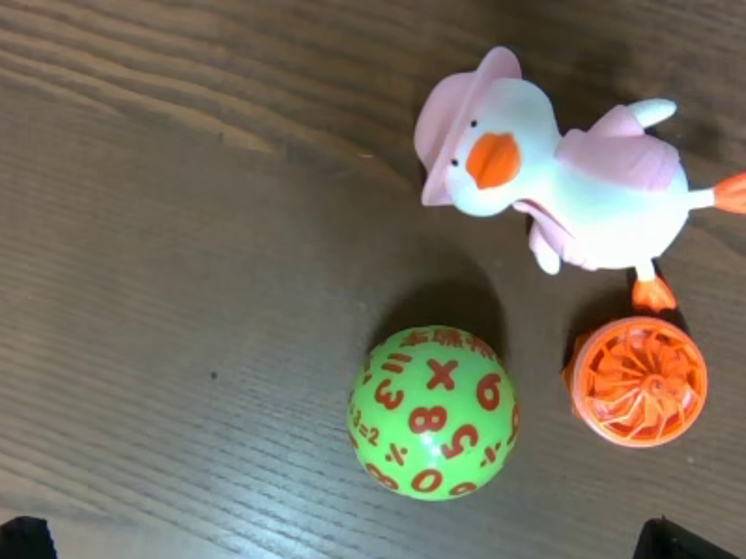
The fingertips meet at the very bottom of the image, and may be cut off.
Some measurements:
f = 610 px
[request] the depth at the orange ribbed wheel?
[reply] 23.7cm
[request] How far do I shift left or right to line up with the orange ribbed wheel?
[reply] right 11.9cm
